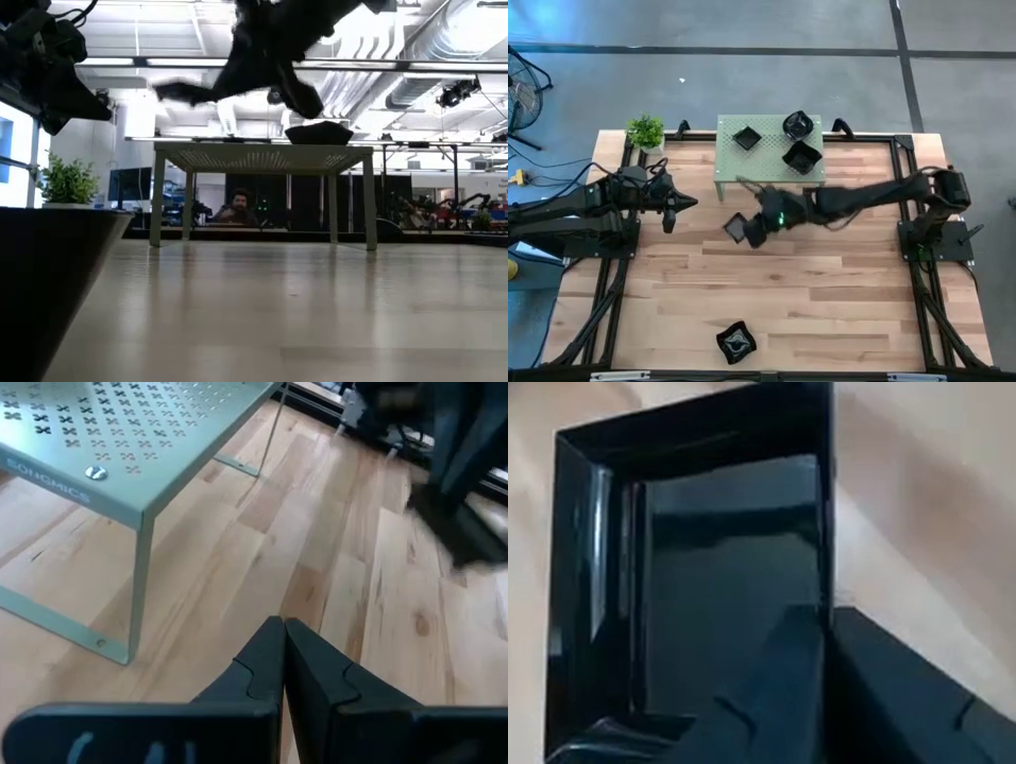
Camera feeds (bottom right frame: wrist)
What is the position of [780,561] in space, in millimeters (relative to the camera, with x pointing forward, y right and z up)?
(126, 3, 2)

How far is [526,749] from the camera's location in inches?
14.58

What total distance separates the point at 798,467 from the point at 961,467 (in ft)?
0.579

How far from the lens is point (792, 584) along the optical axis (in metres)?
0.125

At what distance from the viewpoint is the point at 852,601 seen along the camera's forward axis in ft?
0.977

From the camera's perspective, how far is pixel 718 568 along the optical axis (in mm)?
134

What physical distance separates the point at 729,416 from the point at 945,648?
0.575 ft

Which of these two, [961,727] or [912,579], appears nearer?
[961,727]

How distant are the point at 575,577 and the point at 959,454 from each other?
19.3 centimetres

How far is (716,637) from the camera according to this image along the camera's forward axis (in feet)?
0.434

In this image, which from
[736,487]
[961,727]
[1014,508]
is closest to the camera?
[961,727]

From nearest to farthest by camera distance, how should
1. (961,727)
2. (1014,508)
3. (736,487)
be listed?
(961,727)
(736,487)
(1014,508)

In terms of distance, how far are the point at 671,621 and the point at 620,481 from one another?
30 mm

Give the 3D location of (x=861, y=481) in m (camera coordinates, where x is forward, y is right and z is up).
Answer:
(0.307, 0.042, 0.039)

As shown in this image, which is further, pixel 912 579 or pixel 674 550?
pixel 912 579

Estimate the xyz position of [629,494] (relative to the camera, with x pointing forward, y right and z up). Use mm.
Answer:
(145, -27, 16)

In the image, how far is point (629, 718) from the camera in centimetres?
13.8

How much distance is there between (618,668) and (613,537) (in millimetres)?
25

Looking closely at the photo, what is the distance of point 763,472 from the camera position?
0.427 ft

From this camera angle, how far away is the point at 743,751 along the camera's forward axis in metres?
0.065

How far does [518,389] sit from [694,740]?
1.406ft

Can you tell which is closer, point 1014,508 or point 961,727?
point 961,727

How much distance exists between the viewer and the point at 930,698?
76 millimetres
